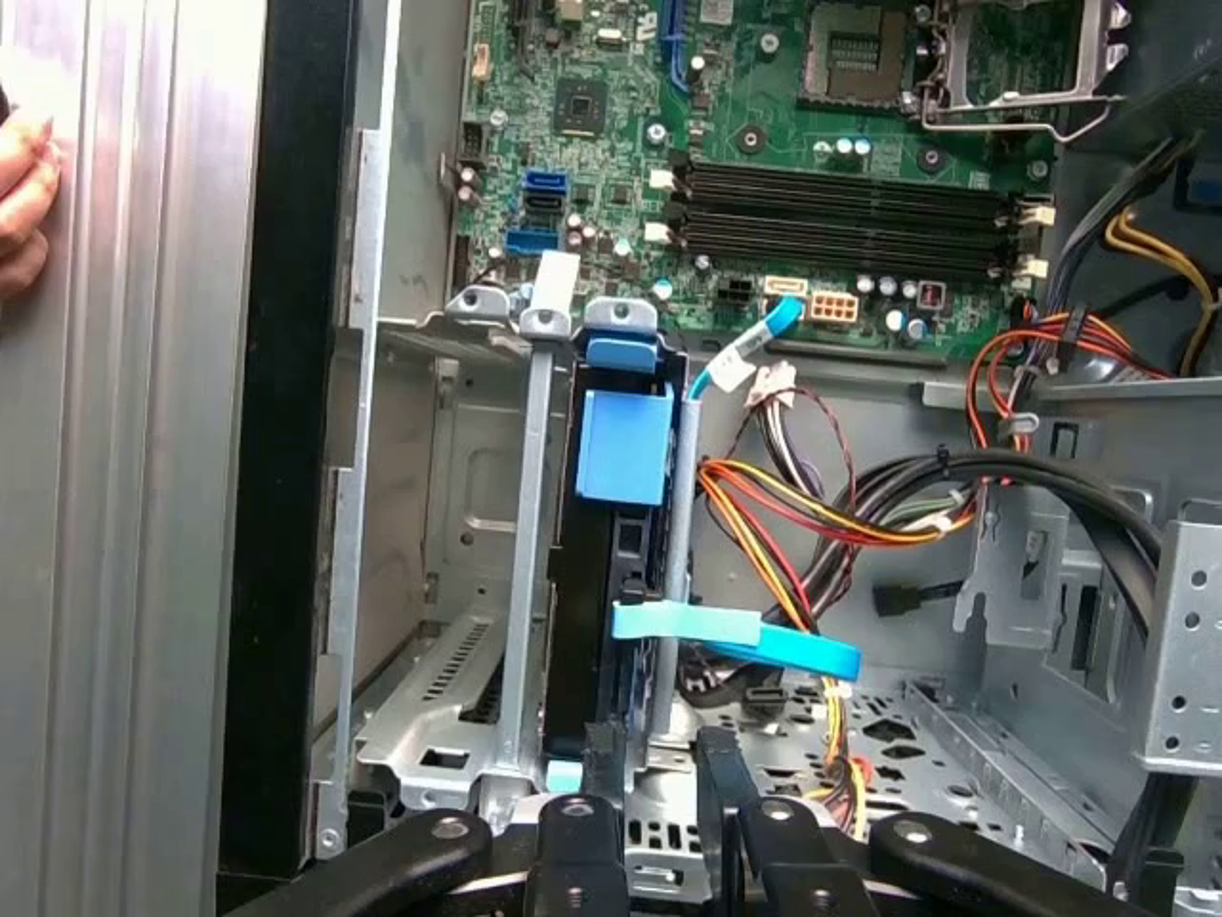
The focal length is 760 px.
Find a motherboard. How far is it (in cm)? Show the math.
Position in the image: (732, 157)
Edges: (460, 145), (1049, 189)
Span in pixels = √((1049 − 460)² + (189 − 145)²) = 591 px
Physical span ≈ 24.1 cm
Depth = focal length × physical span ÷ span in pixels = 760 × 24.1 ÷ 591 = 31.0 cm
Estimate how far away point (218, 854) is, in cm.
17.3
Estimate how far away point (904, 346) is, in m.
0.315
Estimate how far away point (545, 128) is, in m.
0.311
